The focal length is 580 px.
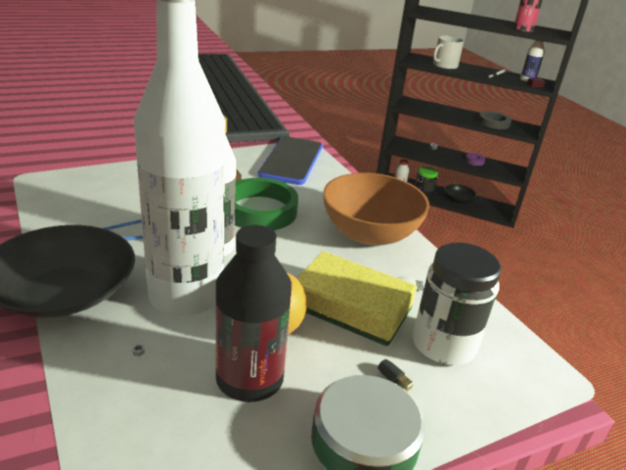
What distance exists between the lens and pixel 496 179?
2.105 meters

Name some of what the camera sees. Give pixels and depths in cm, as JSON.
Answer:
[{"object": "jar", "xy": [456, 303], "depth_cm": 49.2}, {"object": "plug", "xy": [395, 374], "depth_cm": 50.4}, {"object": "bowl", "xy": [375, 207], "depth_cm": 75.0}]

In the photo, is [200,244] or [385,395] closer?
[385,395]

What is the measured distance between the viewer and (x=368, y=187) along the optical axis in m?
0.751

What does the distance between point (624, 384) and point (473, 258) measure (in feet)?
4.216

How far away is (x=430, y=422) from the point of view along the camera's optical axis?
478 millimetres

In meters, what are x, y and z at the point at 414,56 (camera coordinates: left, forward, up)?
(-0.373, 2.123, 0.658)

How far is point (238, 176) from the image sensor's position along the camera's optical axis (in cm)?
76.1

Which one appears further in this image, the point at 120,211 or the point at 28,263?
the point at 120,211

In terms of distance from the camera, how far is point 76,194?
0.734m

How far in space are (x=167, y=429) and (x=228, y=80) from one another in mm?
797

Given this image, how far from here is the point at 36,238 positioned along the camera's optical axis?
60.0 cm

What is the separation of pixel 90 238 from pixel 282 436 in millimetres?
309

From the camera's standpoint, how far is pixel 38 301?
1.815 ft

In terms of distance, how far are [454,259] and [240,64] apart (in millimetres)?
900

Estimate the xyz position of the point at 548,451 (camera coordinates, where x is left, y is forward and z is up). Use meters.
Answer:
(-0.194, 0.474, -0.178)

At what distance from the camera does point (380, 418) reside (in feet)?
1.420

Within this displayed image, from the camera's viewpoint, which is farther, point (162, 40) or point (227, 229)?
point (227, 229)
